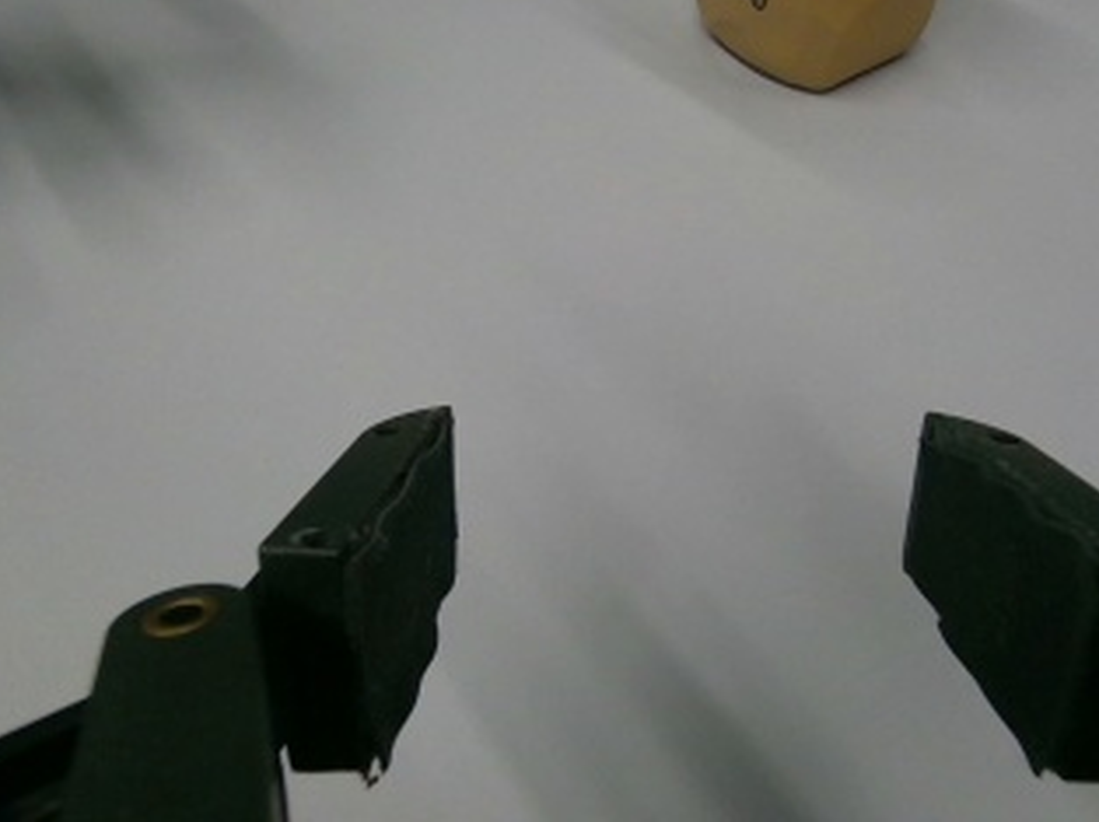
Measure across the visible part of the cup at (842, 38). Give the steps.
Physical span ≈ 6.8 cm
Edge pixels: (715, 38), (915, 38)
Span in the image = 915 − 715 = 200 px
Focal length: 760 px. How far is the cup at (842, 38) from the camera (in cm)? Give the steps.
Distance = focal length × physical span / span in the image = 760 × 6.8 / 200 = 25.8 cm
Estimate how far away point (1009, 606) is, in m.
0.08
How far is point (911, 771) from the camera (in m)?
0.14
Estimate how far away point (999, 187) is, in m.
0.23
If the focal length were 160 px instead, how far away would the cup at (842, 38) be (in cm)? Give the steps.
Distance = focal length × physical span / span in the image = 160 × 6.8 / 200 = 5.4 cm
